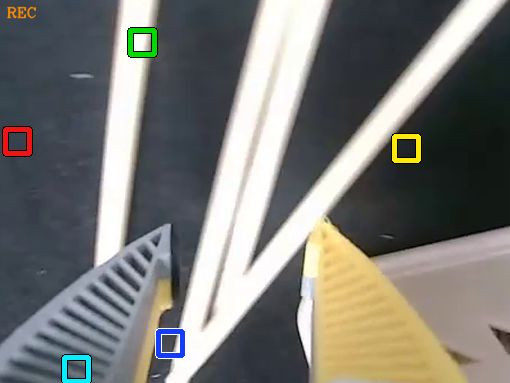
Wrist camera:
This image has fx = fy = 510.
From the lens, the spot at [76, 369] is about 0.086m away.
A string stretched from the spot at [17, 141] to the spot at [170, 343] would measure 0.075m.
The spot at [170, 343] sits 0.157m from the camera.
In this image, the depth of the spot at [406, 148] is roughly 0.133m.
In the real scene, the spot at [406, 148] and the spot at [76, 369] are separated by 0.093m, point to point.
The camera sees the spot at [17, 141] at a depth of 0.123m.
